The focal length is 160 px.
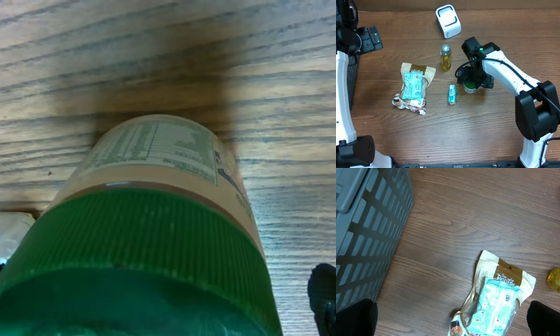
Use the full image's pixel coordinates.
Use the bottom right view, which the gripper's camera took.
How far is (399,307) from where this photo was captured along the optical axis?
387mm

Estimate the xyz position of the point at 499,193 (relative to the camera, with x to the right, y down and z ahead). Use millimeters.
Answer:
(135, -151, 405)

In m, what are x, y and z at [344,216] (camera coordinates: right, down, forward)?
(-0.093, -0.032, 0.141)

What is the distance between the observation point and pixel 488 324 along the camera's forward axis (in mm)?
338

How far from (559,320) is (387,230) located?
0.875 ft

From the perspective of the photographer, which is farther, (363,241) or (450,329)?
(450,329)

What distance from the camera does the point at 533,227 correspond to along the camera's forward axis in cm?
40.0

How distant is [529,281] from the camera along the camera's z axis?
0.385 m

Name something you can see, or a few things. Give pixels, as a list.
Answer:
- grey slatted plastic basket (353, 228)

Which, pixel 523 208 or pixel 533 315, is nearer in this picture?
pixel 533 315

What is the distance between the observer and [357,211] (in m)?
0.165

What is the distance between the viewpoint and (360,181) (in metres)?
0.136

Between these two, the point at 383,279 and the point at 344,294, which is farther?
the point at 383,279

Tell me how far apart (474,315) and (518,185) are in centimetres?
34.5

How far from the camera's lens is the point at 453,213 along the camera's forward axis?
0.402 m

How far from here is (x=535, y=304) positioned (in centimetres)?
8.8

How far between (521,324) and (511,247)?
194 mm

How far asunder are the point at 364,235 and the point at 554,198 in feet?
1.480
